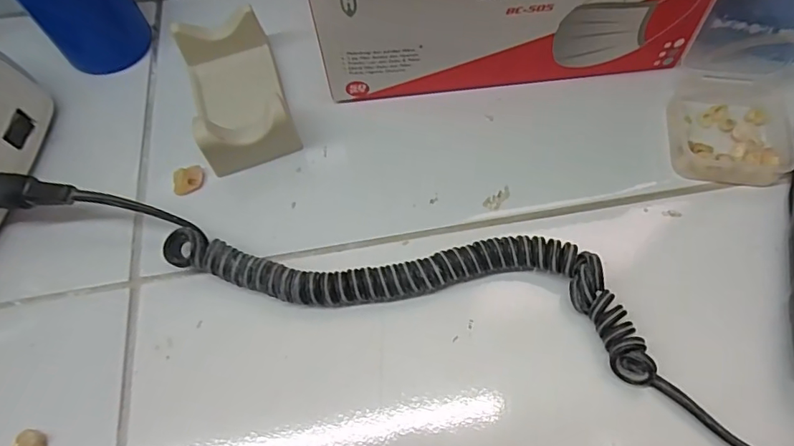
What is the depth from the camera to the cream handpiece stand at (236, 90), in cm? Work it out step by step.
Edges: (186, 23), (235, 173)
Actual span parallel to the image plane ~ 8.3 cm
Span in the image = sqrt((235 - 186)**2 + (173 - 23)**2) = 158 px
Focal length ~ 510 px
Distance from the camera = focal length * actual span / span in the image = 510 * 8.3 / 158 = 26.8 cm
